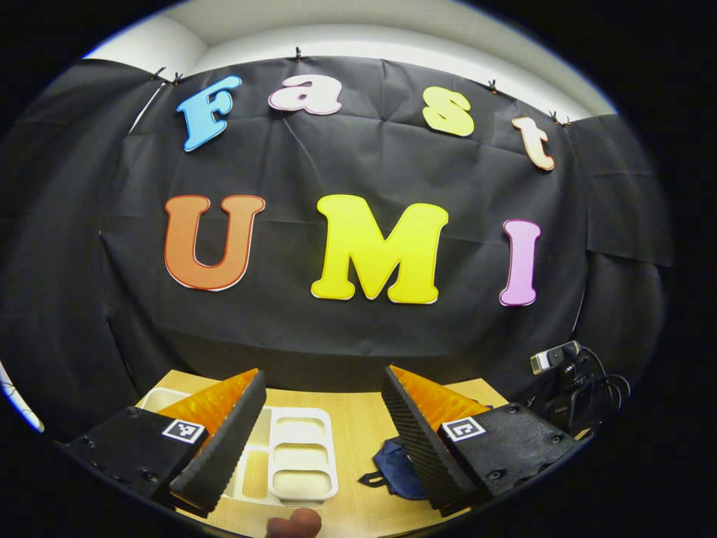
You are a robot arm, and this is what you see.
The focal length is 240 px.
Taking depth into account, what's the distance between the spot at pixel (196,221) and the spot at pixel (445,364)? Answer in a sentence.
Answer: The vector from the spot at pixel (196,221) to the spot at pixel (445,364) has a length of 0.817 m.
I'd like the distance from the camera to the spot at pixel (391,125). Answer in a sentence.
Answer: The spot at pixel (391,125) has a depth from the camera of 0.523 m.
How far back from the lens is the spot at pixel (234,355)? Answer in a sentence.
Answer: The spot at pixel (234,355) appears at a camera distance of 0.546 m.
